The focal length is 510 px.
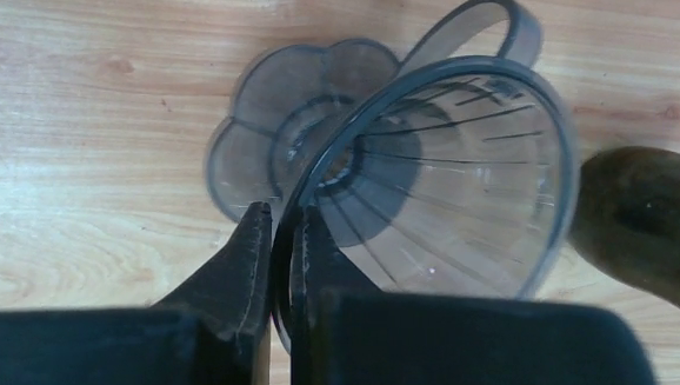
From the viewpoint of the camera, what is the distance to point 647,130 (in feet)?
0.881

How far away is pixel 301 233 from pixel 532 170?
9.5cm

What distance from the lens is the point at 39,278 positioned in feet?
0.661

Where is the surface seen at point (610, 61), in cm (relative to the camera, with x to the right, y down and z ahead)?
(12.6, -6.2, 24.9)

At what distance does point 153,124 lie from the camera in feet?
0.641

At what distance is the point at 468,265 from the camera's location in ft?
0.602

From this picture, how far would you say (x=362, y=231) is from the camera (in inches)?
7.49

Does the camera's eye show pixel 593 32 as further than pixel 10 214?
Yes

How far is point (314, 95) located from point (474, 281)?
94 millimetres

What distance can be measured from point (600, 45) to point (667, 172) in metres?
0.064

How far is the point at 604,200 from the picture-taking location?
0.806 ft

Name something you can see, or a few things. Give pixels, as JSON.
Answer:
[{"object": "smoky clear plastic cone dripper", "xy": [447, 193]}]

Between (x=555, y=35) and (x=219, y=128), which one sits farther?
(x=555, y=35)

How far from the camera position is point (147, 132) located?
0.642ft

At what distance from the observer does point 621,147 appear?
0.856 ft

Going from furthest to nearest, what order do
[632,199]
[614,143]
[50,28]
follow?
[614,143] → [632,199] → [50,28]

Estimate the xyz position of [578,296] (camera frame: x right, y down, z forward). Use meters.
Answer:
(0.126, 0.054, 0.289)
